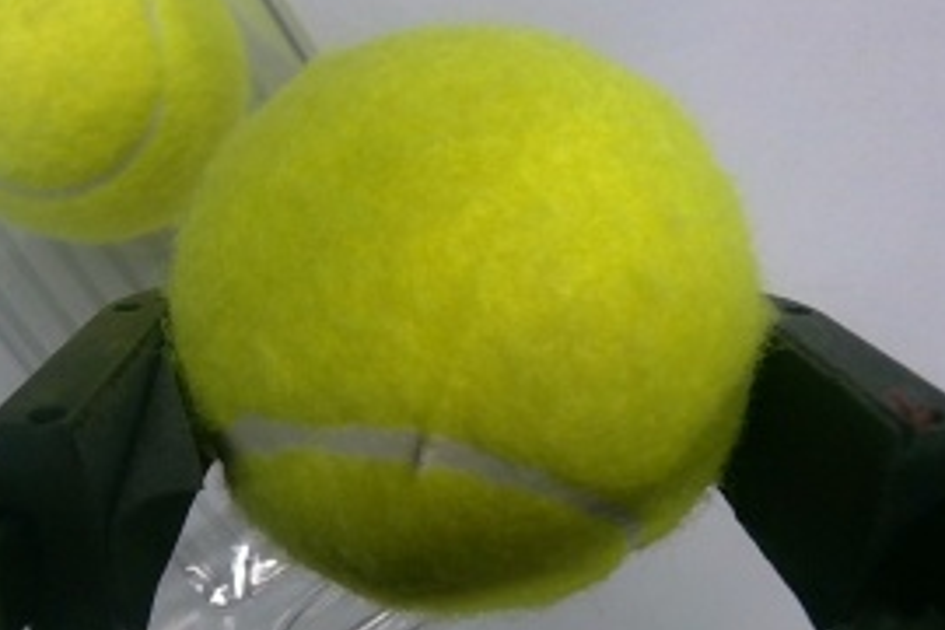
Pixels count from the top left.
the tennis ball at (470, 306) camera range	59mm
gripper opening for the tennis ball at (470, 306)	55mm
